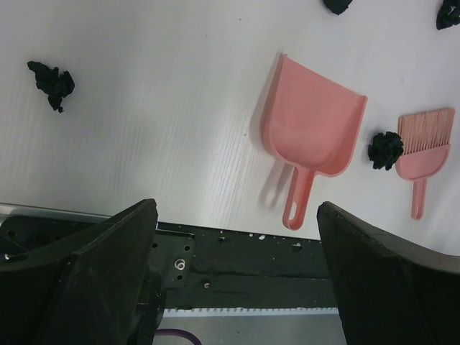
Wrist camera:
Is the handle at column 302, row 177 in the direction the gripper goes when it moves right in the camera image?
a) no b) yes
b) yes

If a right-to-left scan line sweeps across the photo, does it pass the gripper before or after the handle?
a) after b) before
a) after

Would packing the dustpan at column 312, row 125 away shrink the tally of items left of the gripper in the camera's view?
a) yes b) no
b) no

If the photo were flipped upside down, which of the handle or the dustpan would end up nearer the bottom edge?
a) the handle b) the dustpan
b) the dustpan

